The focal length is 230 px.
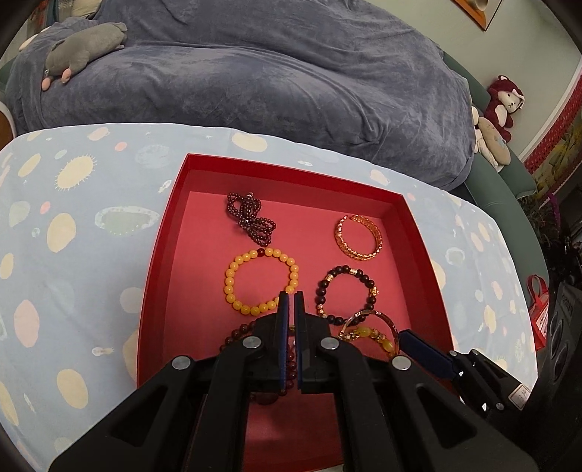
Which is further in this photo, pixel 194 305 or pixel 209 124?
pixel 209 124

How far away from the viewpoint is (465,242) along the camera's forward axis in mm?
336

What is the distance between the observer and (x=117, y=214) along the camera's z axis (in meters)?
0.18

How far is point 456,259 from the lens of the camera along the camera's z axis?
0.982 feet

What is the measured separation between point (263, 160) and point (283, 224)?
10.4 cm

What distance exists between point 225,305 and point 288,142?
250 millimetres

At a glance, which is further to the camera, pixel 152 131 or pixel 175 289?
pixel 152 131

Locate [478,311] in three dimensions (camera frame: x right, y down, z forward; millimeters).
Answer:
(289, 117, 252)

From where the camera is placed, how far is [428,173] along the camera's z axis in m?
0.87

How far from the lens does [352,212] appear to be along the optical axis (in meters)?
0.27

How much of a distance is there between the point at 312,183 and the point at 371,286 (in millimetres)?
119

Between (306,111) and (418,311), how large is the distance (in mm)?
653

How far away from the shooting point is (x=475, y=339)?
0.22 m

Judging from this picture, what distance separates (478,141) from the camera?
3.715 feet

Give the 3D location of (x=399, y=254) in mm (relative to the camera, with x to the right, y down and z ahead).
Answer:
(124, 21, 243)

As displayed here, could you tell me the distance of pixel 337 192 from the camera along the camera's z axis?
23.7cm

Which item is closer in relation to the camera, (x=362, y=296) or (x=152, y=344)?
(x=152, y=344)

